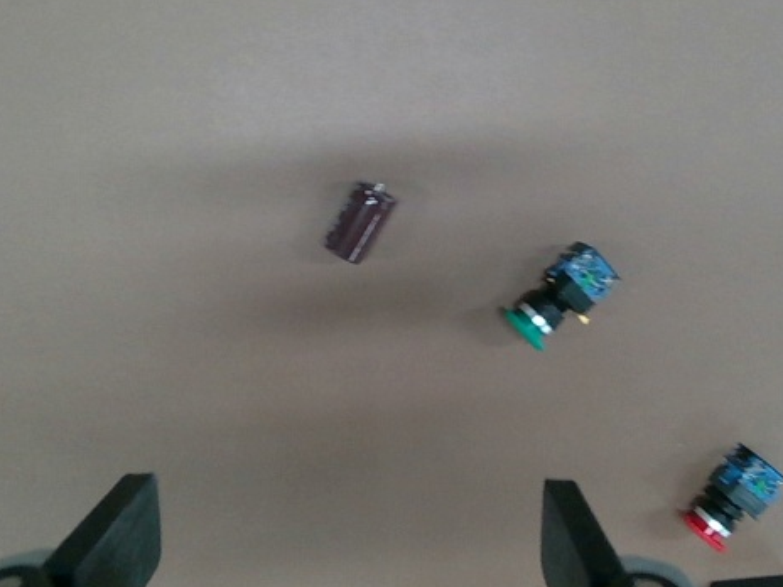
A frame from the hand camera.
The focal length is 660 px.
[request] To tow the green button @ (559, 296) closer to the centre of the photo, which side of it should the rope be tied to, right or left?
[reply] left
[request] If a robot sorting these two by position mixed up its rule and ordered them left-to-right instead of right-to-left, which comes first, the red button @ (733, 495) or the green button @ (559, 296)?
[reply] the green button
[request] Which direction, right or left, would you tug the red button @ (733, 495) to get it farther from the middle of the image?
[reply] right
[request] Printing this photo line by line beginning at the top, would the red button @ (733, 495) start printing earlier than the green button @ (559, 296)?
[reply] no
